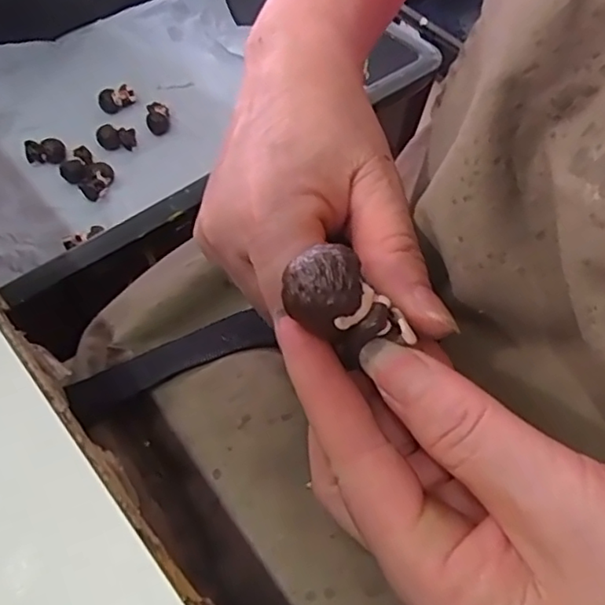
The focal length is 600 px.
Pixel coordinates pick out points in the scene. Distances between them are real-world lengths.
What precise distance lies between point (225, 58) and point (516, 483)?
690 mm

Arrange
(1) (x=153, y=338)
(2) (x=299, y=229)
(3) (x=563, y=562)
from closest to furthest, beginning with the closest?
(3) (x=563, y=562)
(2) (x=299, y=229)
(1) (x=153, y=338)

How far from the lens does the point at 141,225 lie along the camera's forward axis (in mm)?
420

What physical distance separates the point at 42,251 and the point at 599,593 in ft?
1.749

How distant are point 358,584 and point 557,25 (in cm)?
16.0

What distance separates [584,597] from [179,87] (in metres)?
0.672

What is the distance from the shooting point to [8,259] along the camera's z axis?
54.2 cm

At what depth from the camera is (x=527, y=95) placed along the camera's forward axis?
0.153 m

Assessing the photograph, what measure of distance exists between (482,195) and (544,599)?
0.334 feet

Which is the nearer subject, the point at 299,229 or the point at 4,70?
the point at 299,229

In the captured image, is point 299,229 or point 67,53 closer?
point 299,229

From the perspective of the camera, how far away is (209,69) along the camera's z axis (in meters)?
0.716

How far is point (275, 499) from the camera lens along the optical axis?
201 mm

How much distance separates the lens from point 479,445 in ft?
0.474

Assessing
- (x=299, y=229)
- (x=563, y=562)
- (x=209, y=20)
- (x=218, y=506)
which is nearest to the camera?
(x=563, y=562)

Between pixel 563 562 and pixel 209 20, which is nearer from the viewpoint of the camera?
pixel 563 562

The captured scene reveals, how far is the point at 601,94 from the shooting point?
5.74 inches

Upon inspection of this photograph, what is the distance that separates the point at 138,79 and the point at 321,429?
2.036 ft

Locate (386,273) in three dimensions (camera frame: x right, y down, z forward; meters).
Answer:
(0.026, -0.009, 0.185)

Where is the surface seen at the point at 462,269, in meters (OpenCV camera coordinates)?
(0.049, -0.010, 0.185)

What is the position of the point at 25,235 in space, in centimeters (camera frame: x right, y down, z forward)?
(-25.9, -6.3, 56.2)

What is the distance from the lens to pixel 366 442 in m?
0.160

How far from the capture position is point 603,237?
14.4 cm
